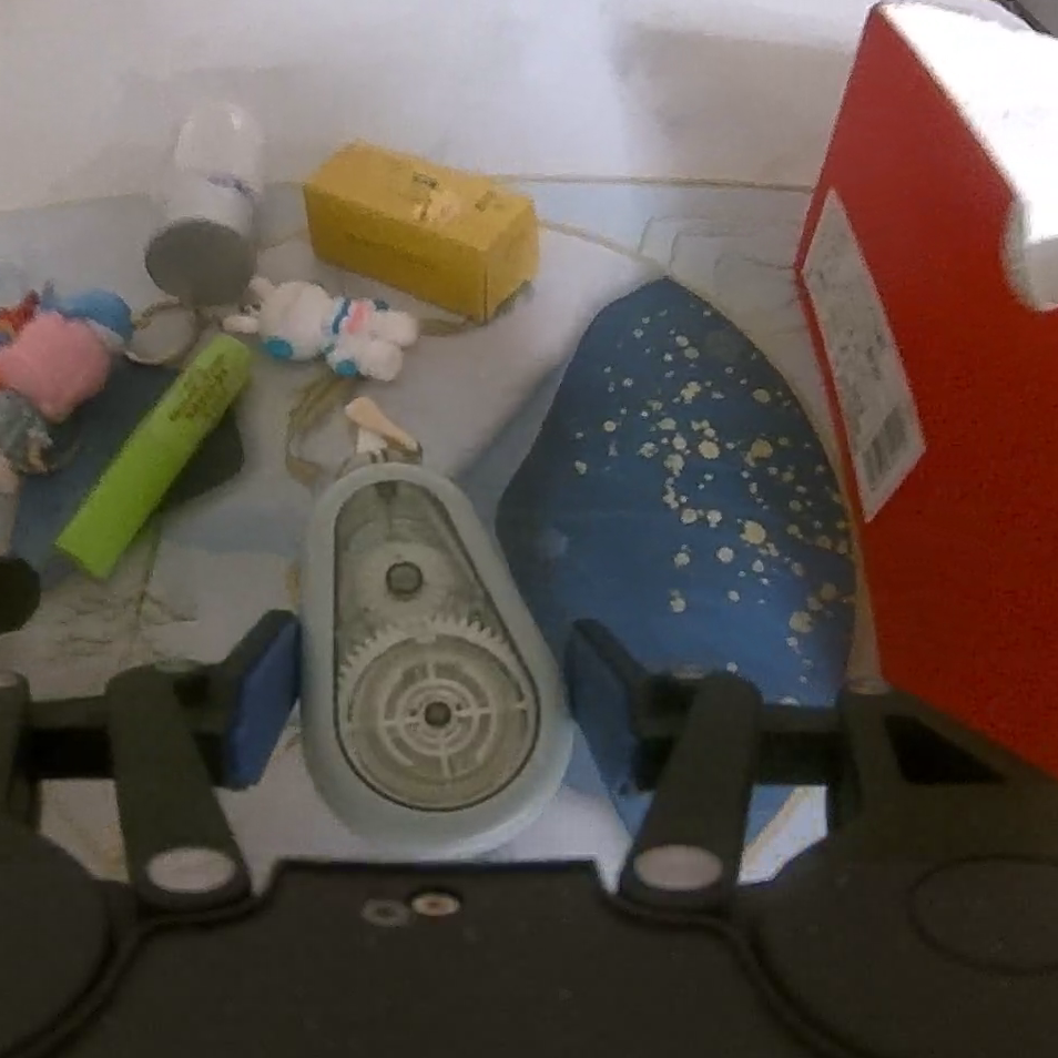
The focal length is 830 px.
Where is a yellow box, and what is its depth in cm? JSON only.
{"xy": [446, 235], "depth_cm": 24.0}
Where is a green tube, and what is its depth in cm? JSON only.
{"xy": [200, 396], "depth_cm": 23.1}
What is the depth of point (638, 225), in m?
0.286
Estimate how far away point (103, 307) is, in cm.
23.8
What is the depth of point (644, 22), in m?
0.379
